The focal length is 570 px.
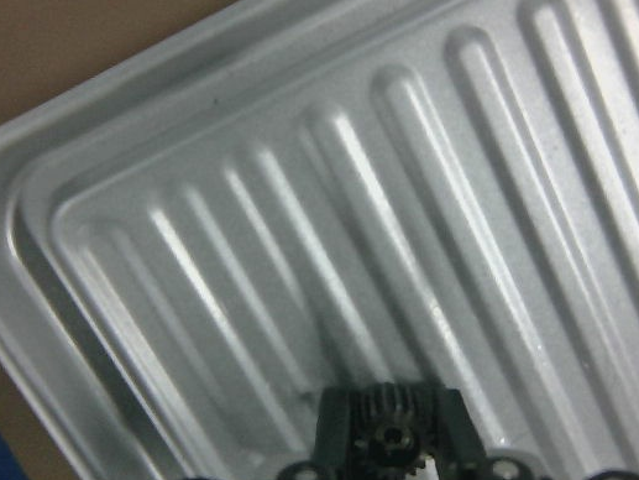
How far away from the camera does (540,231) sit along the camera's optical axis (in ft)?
0.496

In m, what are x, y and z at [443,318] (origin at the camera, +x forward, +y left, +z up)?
(0.155, -0.033, -0.021)

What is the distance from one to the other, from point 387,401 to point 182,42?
0.102 meters

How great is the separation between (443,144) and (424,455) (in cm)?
8.0

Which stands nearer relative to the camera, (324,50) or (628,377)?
(324,50)

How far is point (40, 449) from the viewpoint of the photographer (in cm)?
15.7

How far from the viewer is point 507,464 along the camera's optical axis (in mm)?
114

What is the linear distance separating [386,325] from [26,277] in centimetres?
9.2

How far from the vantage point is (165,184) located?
14.4cm

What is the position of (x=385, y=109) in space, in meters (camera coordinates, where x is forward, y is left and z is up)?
(0.142, -0.016, 0.033)

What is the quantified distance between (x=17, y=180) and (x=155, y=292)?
42mm

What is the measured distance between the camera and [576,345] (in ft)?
0.521

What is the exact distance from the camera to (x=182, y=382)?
6.09 inches

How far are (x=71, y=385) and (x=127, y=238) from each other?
40 millimetres

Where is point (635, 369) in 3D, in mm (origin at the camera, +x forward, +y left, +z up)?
(161, -90, -37)

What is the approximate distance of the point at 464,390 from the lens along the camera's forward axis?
6.29 inches

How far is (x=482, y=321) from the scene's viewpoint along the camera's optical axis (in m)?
0.156

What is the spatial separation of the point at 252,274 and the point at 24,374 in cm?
5.9

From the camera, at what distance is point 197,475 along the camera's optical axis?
6.37 inches
